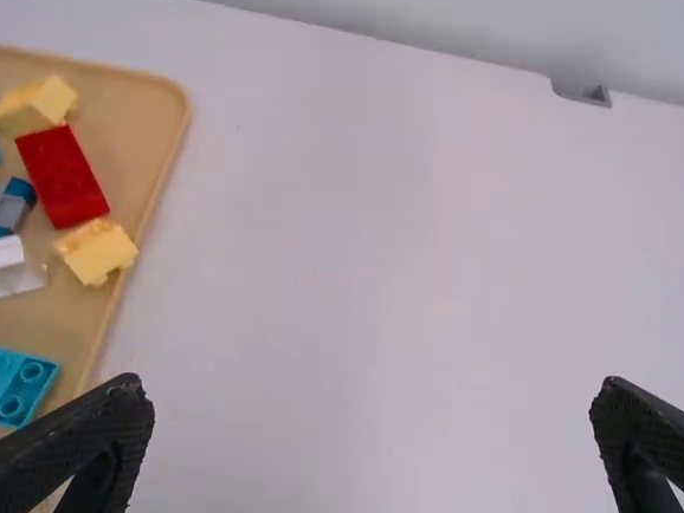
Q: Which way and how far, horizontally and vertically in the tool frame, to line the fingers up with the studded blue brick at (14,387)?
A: Left 168 millimetres; down 89 millimetres.
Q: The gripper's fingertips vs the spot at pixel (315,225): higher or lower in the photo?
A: Lower.
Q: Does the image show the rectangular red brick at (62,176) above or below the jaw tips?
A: Above.
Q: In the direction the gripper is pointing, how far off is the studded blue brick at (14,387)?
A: 93 millimetres.
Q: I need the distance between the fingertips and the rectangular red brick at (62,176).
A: 270 millimetres.
